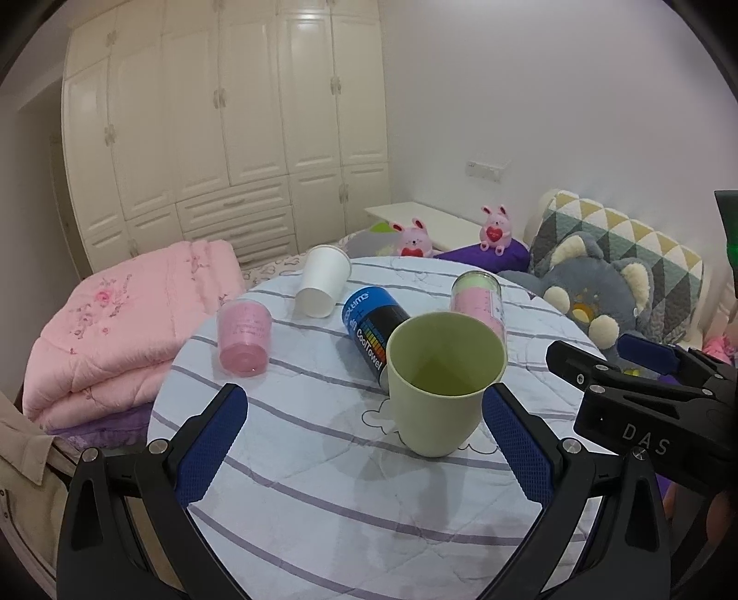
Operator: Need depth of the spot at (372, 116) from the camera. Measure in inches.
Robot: 69.0 inches
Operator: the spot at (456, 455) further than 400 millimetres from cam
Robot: no
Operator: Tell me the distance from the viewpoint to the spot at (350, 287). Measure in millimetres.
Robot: 437 millimetres
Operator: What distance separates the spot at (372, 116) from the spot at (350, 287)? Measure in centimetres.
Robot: 188.5 centimetres
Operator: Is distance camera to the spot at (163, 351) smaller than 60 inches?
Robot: yes
